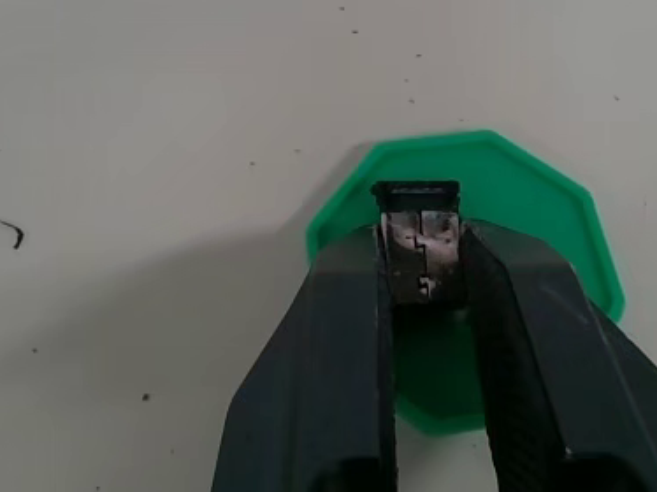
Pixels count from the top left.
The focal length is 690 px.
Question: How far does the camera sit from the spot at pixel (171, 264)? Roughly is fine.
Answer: roughly 12 cm

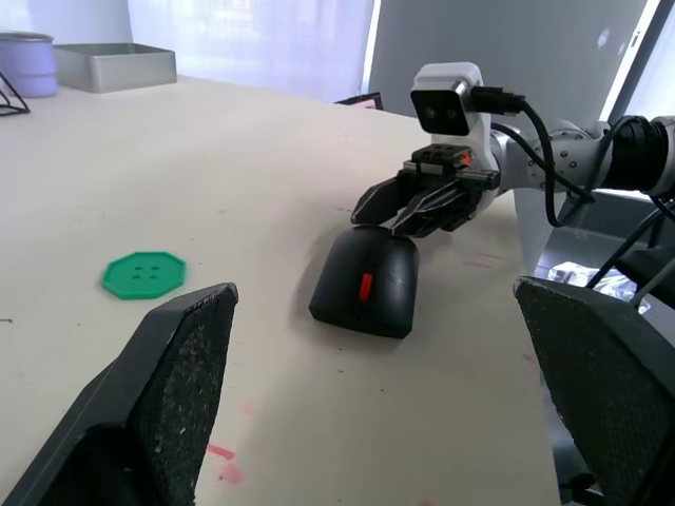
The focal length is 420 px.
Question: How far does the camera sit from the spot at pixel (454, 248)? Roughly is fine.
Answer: roughly 35 cm

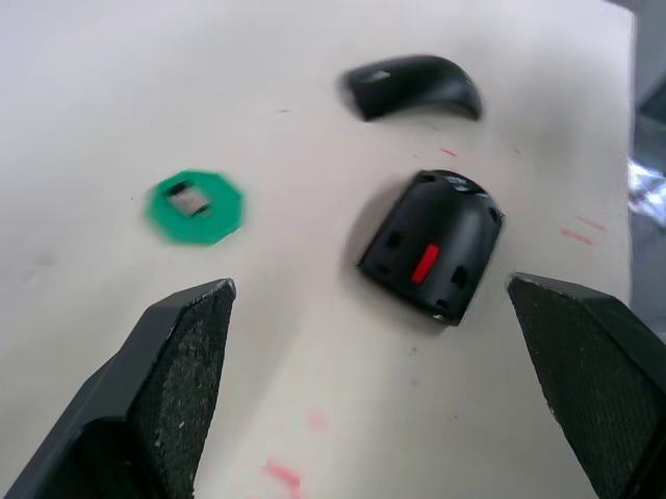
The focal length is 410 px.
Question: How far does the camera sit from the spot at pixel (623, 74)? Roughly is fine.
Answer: roughly 44 cm

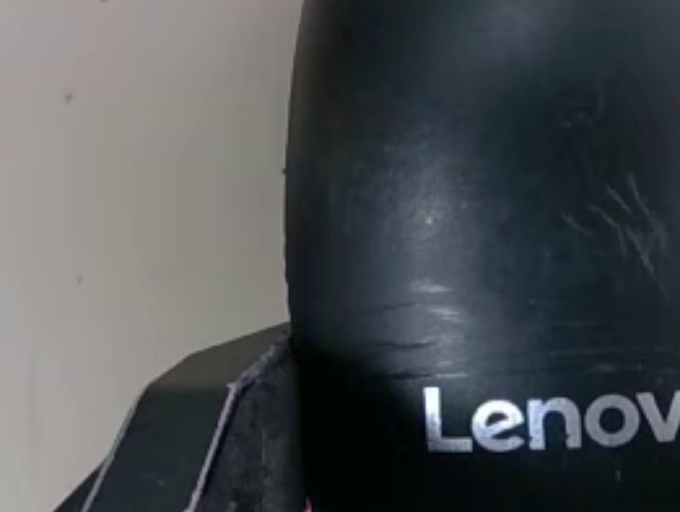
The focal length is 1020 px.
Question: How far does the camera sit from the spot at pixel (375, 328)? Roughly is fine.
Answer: roughly 9 cm

